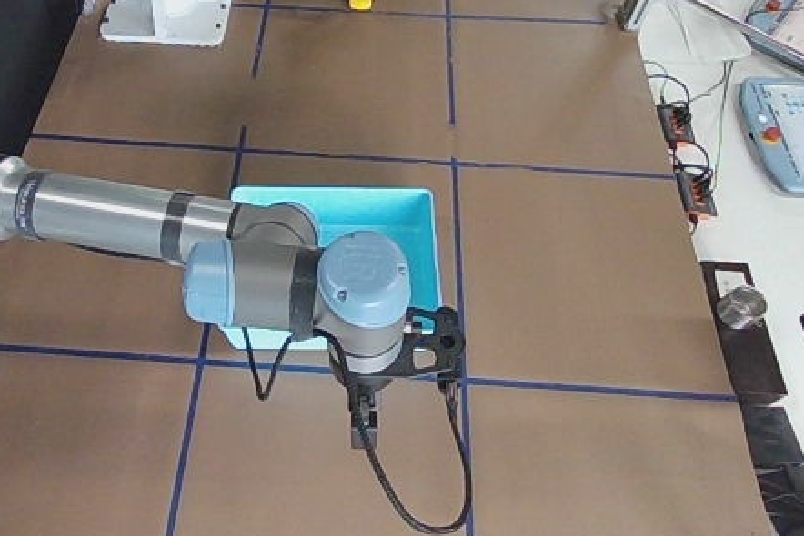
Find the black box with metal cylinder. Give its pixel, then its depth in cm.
(739, 304), 108.6 cm
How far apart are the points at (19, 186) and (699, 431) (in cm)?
96.7
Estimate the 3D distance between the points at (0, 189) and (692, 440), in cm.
97.1
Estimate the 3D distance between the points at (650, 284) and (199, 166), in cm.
79.9
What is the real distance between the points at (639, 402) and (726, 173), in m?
0.593
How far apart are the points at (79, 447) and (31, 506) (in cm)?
8.9
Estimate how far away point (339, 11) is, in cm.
147.0
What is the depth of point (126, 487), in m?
0.923
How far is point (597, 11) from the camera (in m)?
1.473
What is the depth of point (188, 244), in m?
0.699
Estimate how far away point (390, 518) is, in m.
0.902
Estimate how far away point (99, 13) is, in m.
1.454
